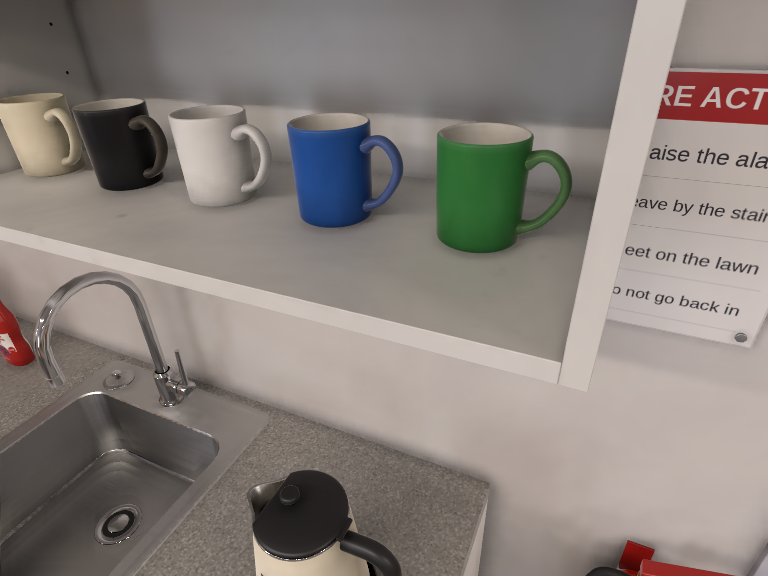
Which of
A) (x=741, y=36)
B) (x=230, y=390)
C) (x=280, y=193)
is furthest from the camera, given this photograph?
(x=230, y=390)

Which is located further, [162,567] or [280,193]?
[162,567]

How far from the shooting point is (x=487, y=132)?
0.438 metres

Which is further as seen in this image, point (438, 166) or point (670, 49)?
point (438, 166)

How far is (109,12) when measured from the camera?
68.8 centimetres

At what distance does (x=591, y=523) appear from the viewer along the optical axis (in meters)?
0.814

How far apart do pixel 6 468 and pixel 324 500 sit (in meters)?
0.787

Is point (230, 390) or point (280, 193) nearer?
point (280, 193)

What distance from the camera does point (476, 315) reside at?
344 millimetres

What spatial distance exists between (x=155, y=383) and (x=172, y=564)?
1.517ft

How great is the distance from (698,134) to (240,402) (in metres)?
0.946

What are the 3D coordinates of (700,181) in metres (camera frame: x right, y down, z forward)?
(0.329, -0.111, 0.502)

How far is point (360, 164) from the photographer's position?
456mm

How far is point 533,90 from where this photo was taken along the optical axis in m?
0.504

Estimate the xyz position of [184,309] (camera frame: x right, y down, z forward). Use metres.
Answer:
(-0.420, 0.045, 1.017)

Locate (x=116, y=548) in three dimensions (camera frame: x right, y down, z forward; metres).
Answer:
(-0.532, 0.518, 0.961)

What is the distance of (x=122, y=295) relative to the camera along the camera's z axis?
109.4cm

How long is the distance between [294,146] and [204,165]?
4.79 inches

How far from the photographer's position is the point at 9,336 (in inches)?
45.09

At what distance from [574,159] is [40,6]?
2.455 feet

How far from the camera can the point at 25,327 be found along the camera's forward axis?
1.336m

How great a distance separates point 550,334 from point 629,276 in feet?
1.051

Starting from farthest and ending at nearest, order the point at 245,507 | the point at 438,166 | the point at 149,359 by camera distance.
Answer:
1. the point at 149,359
2. the point at 245,507
3. the point at 438,166
